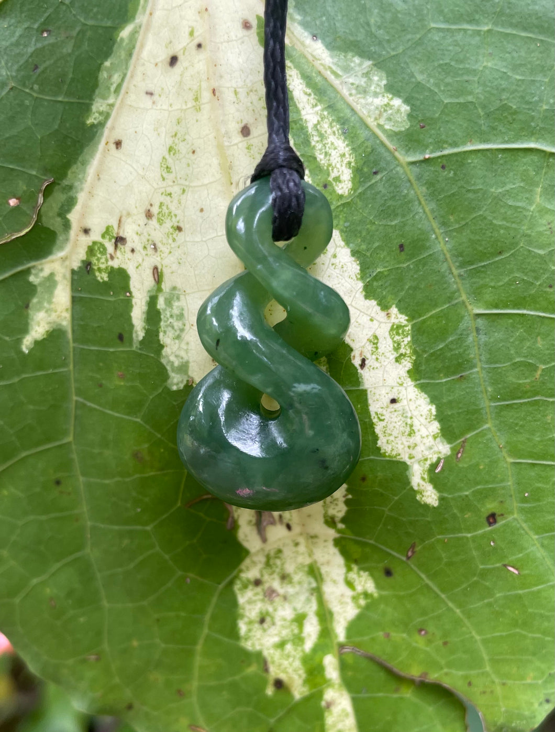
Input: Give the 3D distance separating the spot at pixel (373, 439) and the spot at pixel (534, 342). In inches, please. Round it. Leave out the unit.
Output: 1
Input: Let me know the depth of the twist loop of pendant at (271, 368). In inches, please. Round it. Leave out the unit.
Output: 4
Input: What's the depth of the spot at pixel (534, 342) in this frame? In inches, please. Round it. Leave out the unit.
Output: 5
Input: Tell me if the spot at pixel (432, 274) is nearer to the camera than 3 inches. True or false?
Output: false
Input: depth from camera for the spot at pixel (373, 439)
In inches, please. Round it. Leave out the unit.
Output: 5
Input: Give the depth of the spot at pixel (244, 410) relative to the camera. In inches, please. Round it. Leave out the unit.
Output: 4
